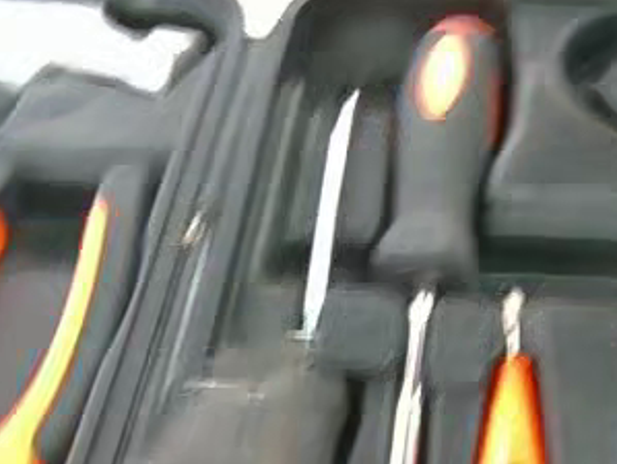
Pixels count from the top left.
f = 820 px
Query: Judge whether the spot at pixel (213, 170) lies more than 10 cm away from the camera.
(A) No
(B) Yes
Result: B
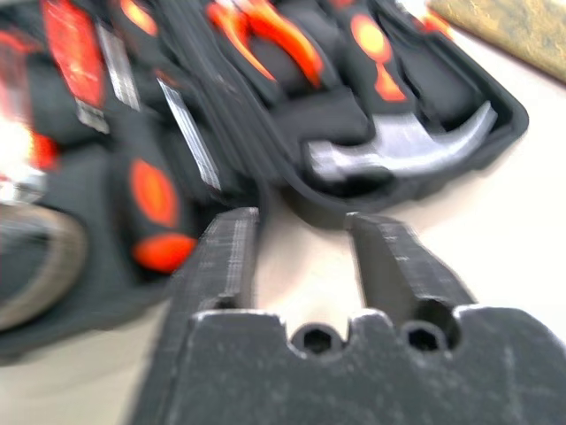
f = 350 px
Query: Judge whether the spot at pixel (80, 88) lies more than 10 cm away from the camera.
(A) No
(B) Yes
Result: B
